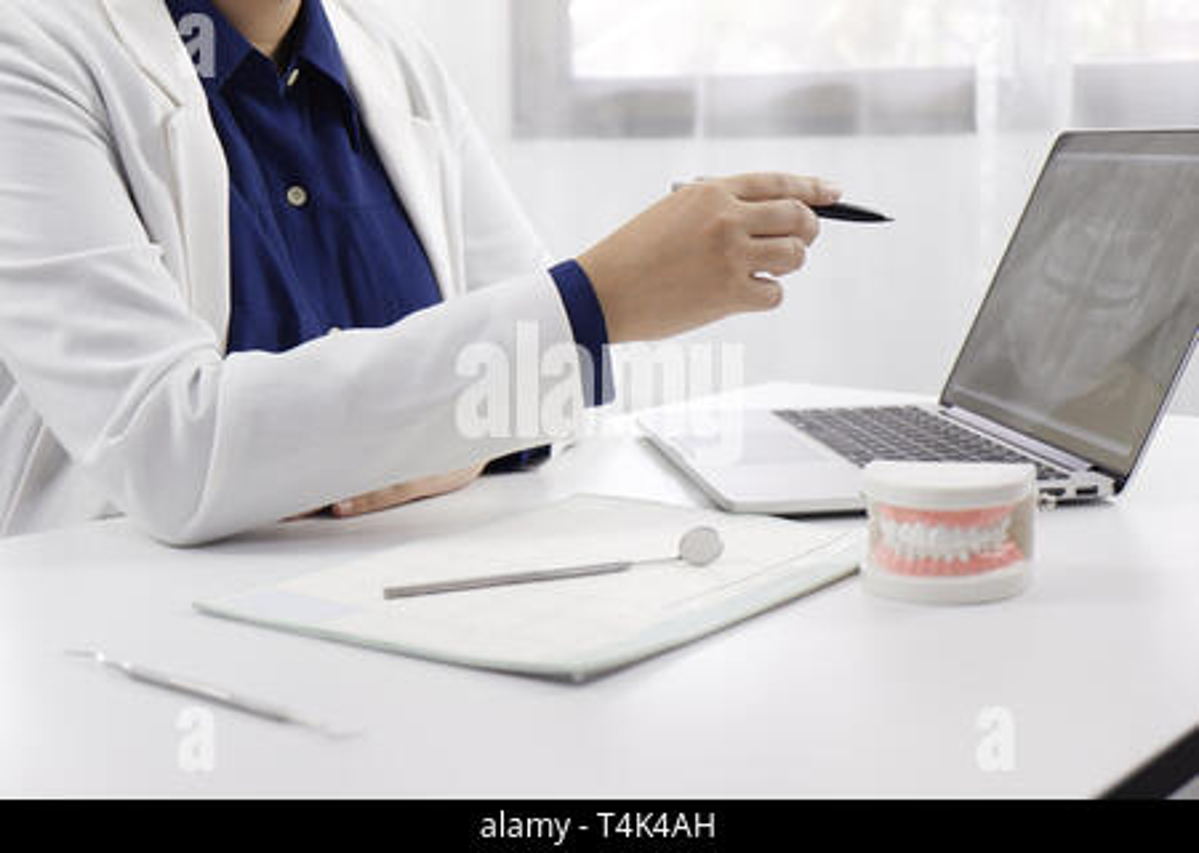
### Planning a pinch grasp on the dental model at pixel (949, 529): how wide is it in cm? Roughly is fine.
7

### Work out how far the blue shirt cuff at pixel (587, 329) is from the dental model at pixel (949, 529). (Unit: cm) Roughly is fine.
21

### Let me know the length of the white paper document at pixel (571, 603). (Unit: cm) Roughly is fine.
27

